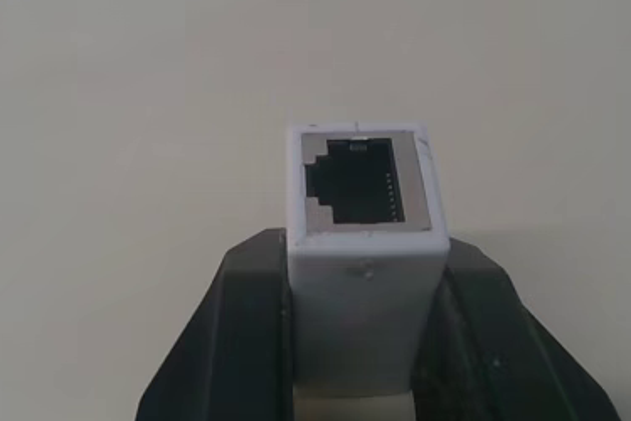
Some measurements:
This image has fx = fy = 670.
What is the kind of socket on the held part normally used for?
It takes an Ethernet network cable plug.
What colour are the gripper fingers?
They're black or very dark.
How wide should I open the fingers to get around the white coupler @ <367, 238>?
0.017 metres
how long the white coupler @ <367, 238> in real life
0.036 metres
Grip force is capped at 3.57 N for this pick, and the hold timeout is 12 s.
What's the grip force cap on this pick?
3.57 N
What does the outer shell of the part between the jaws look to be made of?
It looks like smooth moulded plastic.
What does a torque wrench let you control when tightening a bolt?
The tightening torque applied
